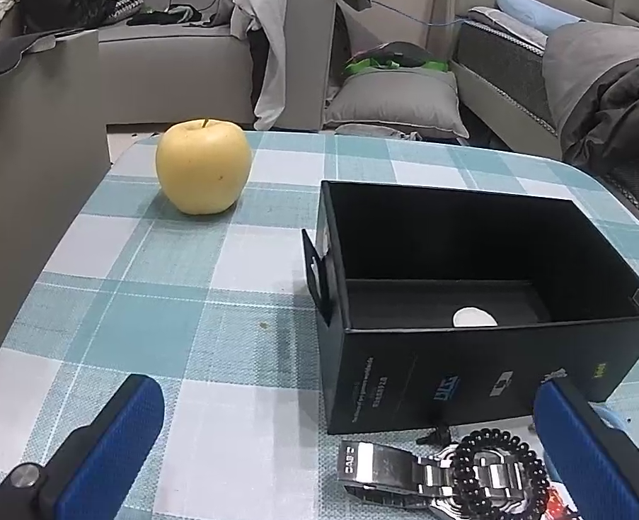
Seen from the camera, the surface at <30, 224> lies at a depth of 32 centimetres.
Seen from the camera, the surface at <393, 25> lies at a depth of 174 centimetres.
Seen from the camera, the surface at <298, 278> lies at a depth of 29 centimetres.
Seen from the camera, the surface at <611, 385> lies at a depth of 20 centimetres.
